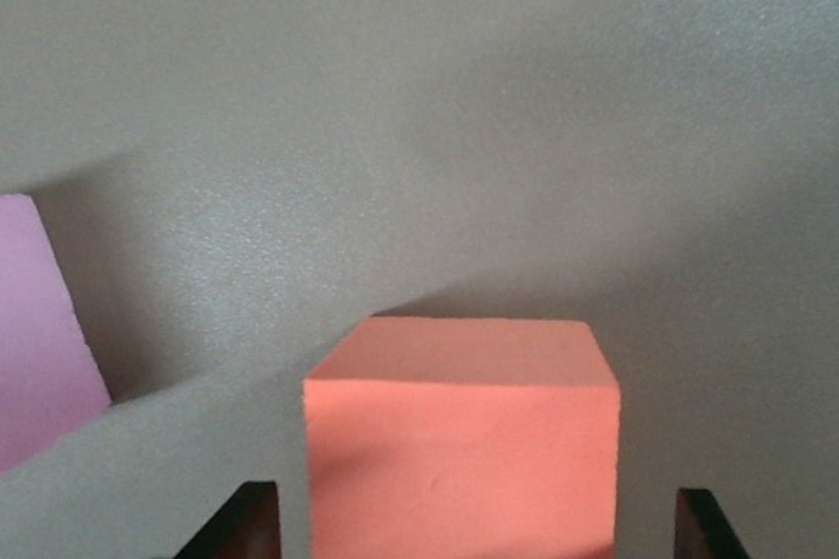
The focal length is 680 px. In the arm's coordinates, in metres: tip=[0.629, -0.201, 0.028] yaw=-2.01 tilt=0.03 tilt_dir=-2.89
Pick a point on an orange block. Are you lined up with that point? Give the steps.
Orange block: at (463, 434)
Where the gripper would land: (478, 522)
Gap right in the picture: about -0.001 m
Gap up in the picture: about 0.032 m
Picture right, in the arm's axes = (cos(yaw), sin(yaw)) = (cos(-2.01), sin(-2.01)) = (-0.425, -0.905)
Picture up, in the arm's axes = (-sin(yaw), cos(yaw)) = (0.905, -0.425)
Move = gap right * picture right + gap up * picture up = -0.001 * (-0.425, -0.905) + 0.032 * (0.905, -0.425) = (0.029, -0.013) m
New position = tip + move = (0.629, -0.201) + (0.029, -0.013) = (0.658, -0.214) m
Distance to move = sqrt(0.029^2 + (-0.013)^2) = 0.032 m
Lined up (within 0.02 m)? 0.032 >= 0.02, so no
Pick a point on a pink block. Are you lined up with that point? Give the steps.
Pink block: at (30, 380)
Where the gripper would land: (478, 522)
Gap right in the picture: about -0.111 m
Gap up in the picture: about 0.036 m
Picture right, in the arm's axes = (cos(yaw), sin(yaw)) = (cos(-2.01), sin(-2.01)) = (-0.425, -0.905)
Picture up, in the arm's axes = (-sin(yaw), cos(yaw)) = (0.905, -0.425)
Move = gap right * picture right + gap up * picture up = -0.111 * (-0.425, -0.905) + 0.036 * (0.905, -0.425) = (0.080, 0.085) m
New position = tip + move = (0.629, -0.201) + (0.080, 0.085) = (0.709, -0.116) m
Distance to move = sqrt(0.080^2 + 0.085^2) = 0.117 m
Lined up (within 0.02 m)? 0.117 >= 0.02, so no
